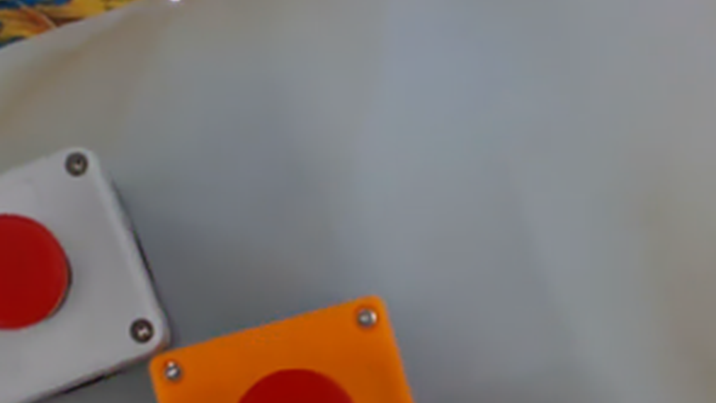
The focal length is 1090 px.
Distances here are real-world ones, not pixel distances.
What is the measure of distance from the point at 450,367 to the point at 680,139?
0.121 meters

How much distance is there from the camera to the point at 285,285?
416 millimetres

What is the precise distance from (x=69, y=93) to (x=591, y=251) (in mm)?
208

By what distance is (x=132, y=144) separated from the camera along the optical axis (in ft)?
1.378

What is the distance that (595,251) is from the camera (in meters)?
0.426

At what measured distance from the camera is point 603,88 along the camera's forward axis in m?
0.436

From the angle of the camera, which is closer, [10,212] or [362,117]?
[10,212]

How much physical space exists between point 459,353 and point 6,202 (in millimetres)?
177

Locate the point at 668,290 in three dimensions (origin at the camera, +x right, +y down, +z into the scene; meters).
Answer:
(0.114, 0.034, 0.426)

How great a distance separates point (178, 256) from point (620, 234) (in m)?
0.166

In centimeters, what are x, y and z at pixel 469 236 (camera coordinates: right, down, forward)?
(4.2, 1.4, 42.4)

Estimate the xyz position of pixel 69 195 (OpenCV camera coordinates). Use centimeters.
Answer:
(-9.3, -0.2, 34.6)

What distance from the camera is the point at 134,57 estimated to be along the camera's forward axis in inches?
16.75

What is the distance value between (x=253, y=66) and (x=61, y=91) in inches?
2.96

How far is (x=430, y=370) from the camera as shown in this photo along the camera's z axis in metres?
0.415

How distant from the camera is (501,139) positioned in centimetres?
43.0

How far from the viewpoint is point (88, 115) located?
0.421m

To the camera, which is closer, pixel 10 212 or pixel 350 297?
pixel 10 212

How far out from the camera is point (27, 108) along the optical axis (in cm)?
41.9

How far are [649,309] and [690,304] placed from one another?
1.5 centimetres
